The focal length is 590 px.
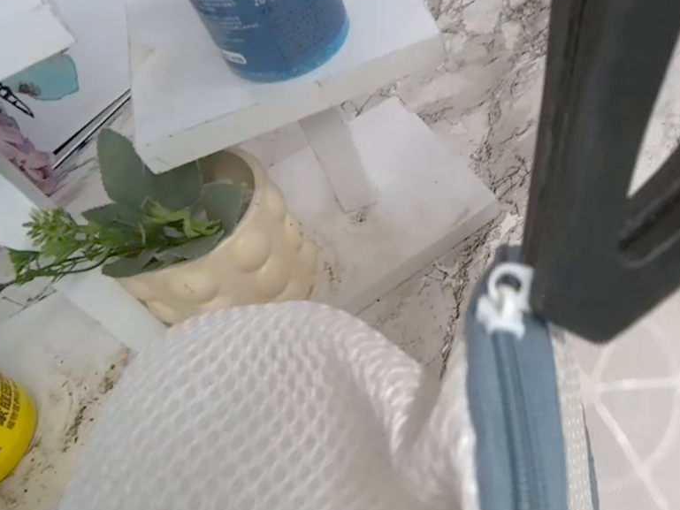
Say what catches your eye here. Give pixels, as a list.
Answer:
- bag (245, 496)

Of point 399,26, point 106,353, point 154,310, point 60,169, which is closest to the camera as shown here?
point 399,26

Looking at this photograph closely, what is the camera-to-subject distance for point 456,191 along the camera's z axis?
427 millimetres

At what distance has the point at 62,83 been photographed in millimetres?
645

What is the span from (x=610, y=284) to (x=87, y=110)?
65.1 centimetres

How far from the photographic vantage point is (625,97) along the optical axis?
0.203ft

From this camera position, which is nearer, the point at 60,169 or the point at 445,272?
the point at 445,272

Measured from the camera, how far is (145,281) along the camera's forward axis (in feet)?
1.18

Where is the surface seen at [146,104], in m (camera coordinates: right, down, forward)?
(-0.084, -0.067, 0.326)

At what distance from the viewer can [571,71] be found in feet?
0.22

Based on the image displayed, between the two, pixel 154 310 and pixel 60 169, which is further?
pixel 60 169

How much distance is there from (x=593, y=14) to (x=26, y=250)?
13.03 inches

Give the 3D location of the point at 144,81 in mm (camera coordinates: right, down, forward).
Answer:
(-88, -80, 338)

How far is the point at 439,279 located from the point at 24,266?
21.7cm

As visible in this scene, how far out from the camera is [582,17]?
65 mm

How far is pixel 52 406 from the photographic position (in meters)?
0.44

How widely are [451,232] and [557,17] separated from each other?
0.34m

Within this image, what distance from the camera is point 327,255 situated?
0.43 metres
